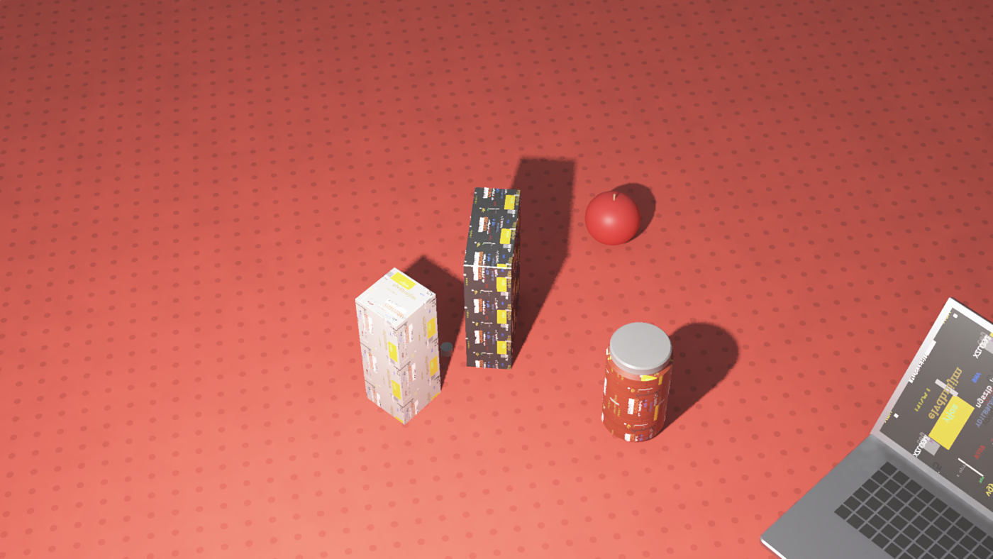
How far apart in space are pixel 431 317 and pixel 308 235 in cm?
40.0

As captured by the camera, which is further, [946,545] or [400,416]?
[400,416]

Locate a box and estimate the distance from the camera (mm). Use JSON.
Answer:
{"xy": [399, 345], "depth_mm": 1733}

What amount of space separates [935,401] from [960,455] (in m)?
0.07

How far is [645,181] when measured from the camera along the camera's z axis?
2168mm

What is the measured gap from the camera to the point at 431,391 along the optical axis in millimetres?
1864

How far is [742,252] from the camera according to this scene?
206.3 centimetres

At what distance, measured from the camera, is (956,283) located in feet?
6.63

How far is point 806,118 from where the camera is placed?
2267 millimetres

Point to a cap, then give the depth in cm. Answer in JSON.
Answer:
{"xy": [446, 349], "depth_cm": 192.4}

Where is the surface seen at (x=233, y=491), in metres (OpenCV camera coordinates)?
(-0.336, 0.272, 1.781)

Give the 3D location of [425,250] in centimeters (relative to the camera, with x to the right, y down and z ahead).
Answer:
(-10.5, -4.3, 206.9)

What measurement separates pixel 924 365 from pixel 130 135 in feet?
4.19

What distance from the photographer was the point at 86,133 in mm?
2250

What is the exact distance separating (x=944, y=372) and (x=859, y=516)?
8.33 inches

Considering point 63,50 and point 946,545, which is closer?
point 946,545

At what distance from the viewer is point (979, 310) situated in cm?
198.5

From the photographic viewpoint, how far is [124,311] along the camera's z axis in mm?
1990

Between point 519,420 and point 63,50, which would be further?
point 63,50
